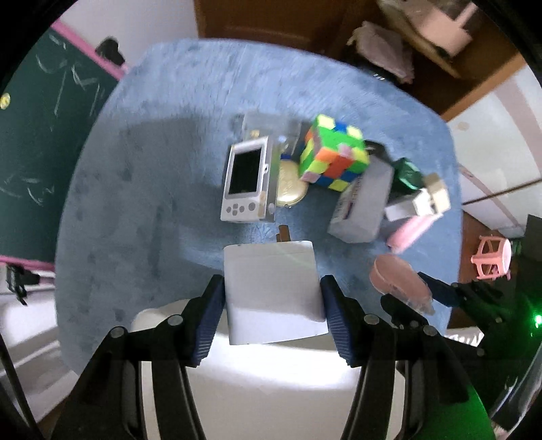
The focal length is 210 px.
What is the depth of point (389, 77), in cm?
62.2
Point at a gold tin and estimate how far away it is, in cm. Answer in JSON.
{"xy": [291, 186], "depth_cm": 23.7}
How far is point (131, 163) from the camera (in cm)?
23.5
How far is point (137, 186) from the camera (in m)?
0.233
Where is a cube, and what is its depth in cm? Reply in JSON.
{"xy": [334, 156], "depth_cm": 19.7}
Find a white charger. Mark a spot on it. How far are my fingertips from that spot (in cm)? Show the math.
Where the fingertips would meet: pixel (271, 280), depth ≈ 13.1 cm
White charger: pixel (271, 288), depth ≈ 10.6 cm
Ahead = object depth - fingertip depth = 10.6 - 13.1 = -2.5 cm
Right of the fingertips ≈ 0.0 cm
Down from the fingertips ≈ -0.2 cm
Distance = √(ahead² + right² + down²) = √((-2.5)² + 0.0² + (-0.2)²) = 2.5 cm
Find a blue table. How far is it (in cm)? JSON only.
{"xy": [163, 190], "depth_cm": 23.6}
